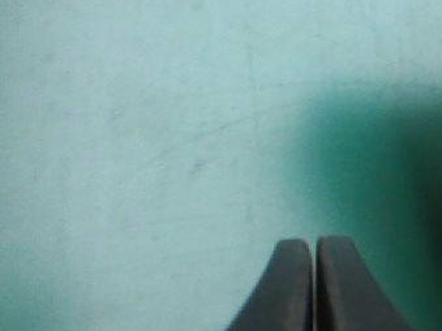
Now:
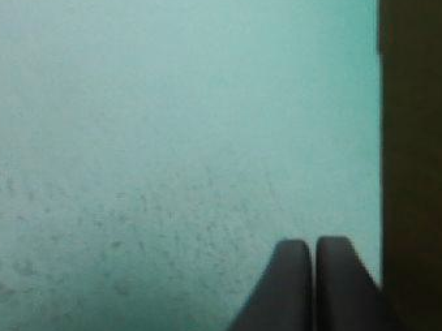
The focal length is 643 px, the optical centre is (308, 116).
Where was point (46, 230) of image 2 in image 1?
out of view
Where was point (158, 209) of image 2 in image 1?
out of view
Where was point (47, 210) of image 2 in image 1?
out of view
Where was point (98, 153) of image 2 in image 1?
out of view
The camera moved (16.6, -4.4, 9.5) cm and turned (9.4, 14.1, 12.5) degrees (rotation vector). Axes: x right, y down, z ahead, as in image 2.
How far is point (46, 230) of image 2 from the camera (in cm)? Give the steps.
Same point in image 1: out of view, so can't triangulate
Depth by eye ≈ 34.1 cm
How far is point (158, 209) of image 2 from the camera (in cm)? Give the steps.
Same point in image 1: out of view, so can't triangulate
Depth by eye ≈ 38.6 cm
